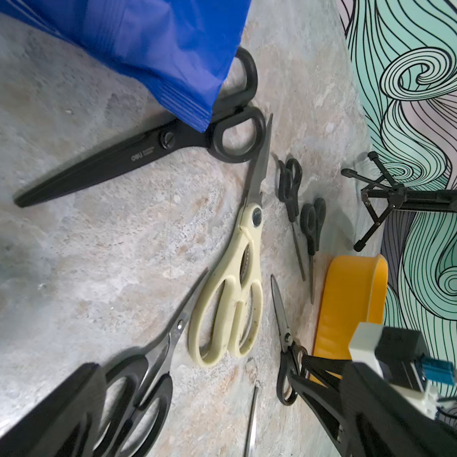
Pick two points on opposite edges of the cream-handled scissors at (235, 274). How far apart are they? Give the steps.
Real size ≈ 19.1 cm
Edges: (215, 363), (272, 118)
Size in the image = √((272 - 215)² + (363 - 118)²) = 252 px
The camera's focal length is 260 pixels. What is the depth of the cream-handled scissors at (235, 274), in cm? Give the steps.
Distance from the camera = focal length · real size / size in the image = 260 · 19.1 / 252 = 19.7 cm
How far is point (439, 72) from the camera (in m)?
0.431
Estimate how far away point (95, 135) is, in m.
0.122
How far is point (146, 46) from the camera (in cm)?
11.4
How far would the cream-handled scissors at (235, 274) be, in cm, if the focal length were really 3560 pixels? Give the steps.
Distance from the camera = focal length · real size / size in the image = 3560 · 19.1 / 252 = 269.8 cm
